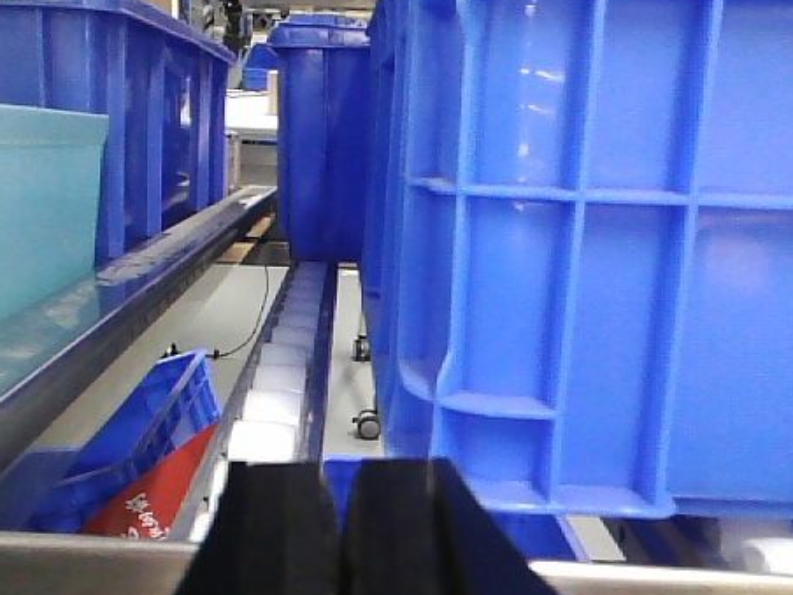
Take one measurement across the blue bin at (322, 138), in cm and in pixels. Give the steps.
True size ≈ 17.6 cm
Opposite edges: (318, 27), (328, 260)
Size in pixels = sqrt((328 - 318)^2 + (260 - 27)^2) = 233 px
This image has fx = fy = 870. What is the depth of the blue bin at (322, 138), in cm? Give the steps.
Depth = focal length * true size / size in pixels = 870 * 17.6 / 233 = 65.7 cm
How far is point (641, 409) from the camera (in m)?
0.24
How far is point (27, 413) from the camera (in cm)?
27.6
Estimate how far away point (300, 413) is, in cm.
39.2
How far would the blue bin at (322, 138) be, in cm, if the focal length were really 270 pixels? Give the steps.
Depth = focal length * true size / size in pixels = 270 * 17.6 / 233 = 20.4 cm
